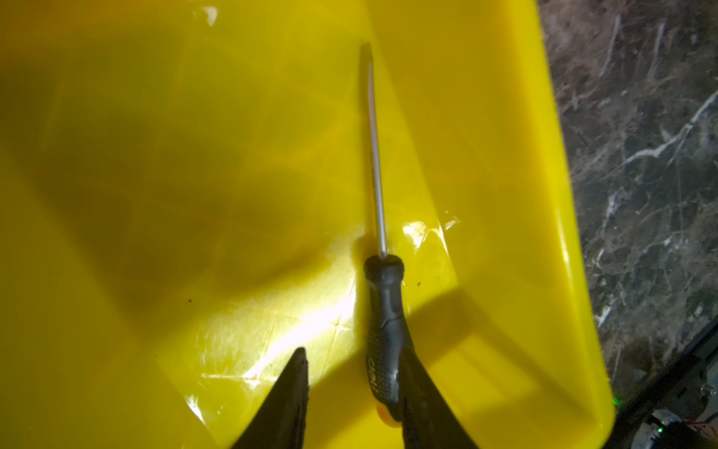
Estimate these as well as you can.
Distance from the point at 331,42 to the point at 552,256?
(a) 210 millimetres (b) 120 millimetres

b

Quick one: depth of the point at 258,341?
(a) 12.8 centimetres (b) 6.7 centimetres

a

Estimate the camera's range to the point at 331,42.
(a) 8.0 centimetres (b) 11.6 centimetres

b

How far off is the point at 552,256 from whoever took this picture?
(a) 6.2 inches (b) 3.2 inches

b

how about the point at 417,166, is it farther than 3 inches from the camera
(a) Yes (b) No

a

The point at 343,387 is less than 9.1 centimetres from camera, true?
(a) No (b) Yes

a

